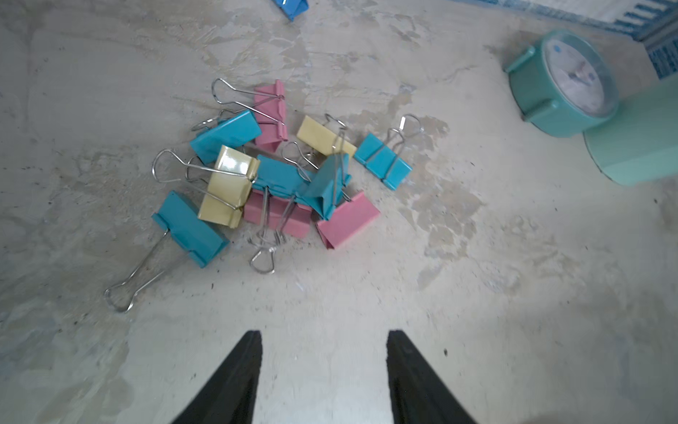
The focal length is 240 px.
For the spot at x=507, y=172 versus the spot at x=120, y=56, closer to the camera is the spot at x=120, y=56.
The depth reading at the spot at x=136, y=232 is 6.7 inches.
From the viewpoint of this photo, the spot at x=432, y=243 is 9.4 inches away.
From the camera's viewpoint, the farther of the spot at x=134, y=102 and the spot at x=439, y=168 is the spot at x=439, y=168.
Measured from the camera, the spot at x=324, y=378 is 7.4 inches away.
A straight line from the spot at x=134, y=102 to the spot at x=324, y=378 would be 10.1 inches long.
